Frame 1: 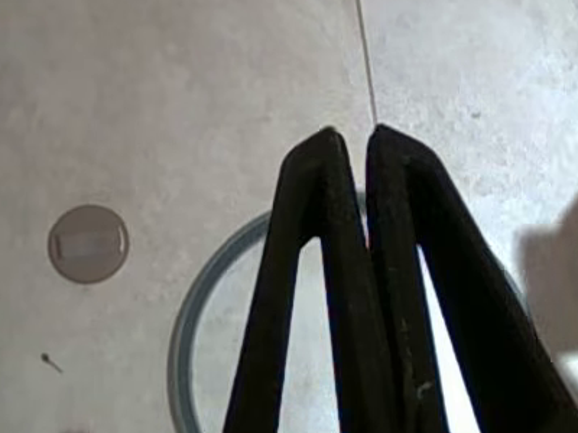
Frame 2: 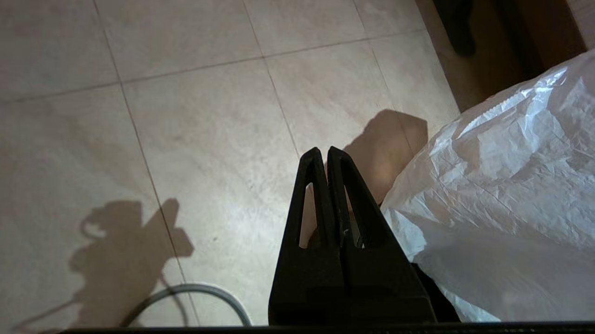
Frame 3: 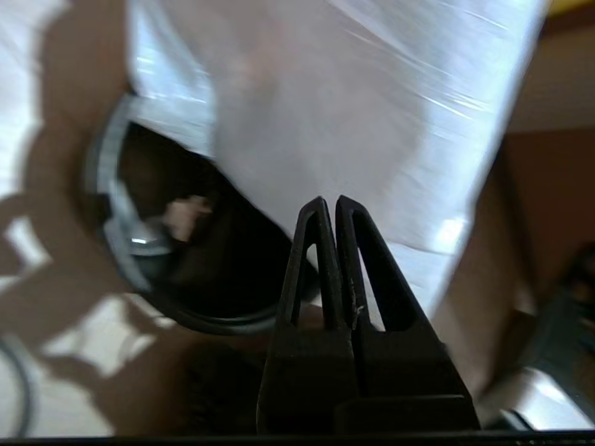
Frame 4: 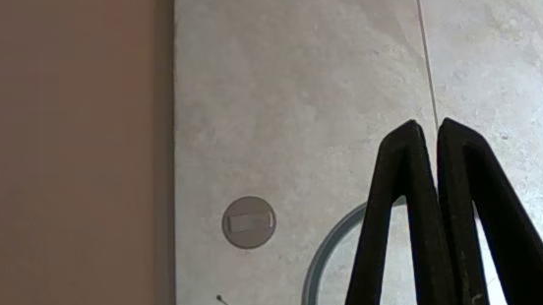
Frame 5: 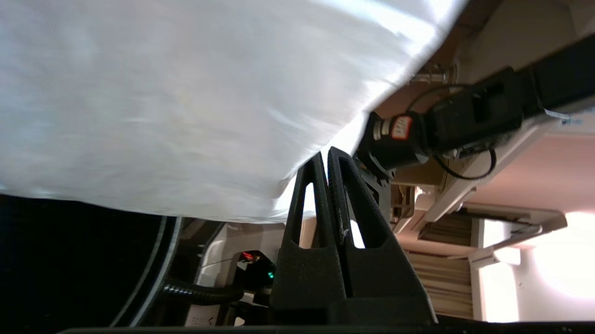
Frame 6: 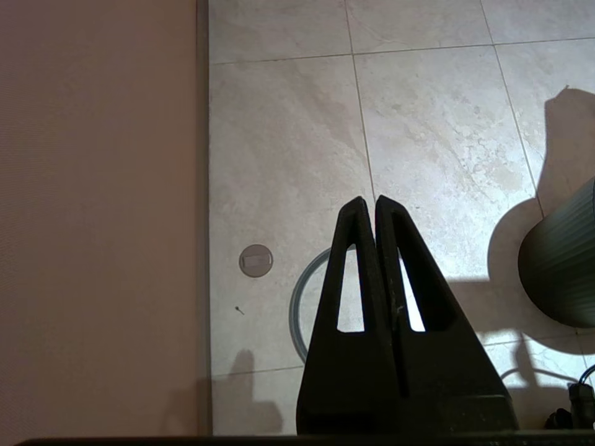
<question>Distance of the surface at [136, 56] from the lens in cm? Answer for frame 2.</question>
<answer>63.1 cm</answer>
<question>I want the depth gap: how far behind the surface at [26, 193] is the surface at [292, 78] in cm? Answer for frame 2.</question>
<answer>20.3 cm</answer>
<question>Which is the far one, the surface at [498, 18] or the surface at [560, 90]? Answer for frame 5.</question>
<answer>the surface at [498, 18]</answer>
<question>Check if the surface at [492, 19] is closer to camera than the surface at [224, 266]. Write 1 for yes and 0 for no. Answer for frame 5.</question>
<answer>0</answer>
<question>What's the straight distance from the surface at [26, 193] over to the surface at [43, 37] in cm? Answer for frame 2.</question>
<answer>30.0 cm</answer>
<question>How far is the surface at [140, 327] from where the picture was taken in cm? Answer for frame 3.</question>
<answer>57.9 cm</answer>
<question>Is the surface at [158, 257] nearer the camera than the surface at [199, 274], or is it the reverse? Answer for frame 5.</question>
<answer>the surface at [158, 257]</answer>
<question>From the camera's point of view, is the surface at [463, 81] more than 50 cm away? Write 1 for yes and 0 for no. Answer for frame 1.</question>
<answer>1</answer>
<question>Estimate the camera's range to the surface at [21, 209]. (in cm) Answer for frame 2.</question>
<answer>52.4 cm</answer>
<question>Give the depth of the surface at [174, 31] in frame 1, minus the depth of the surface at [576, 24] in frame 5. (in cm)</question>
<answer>24.0 cm</answer>
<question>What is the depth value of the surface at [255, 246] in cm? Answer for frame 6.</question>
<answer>73.3 cm</answer>
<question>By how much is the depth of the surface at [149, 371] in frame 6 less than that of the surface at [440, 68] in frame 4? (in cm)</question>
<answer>29.6 cm</answer>
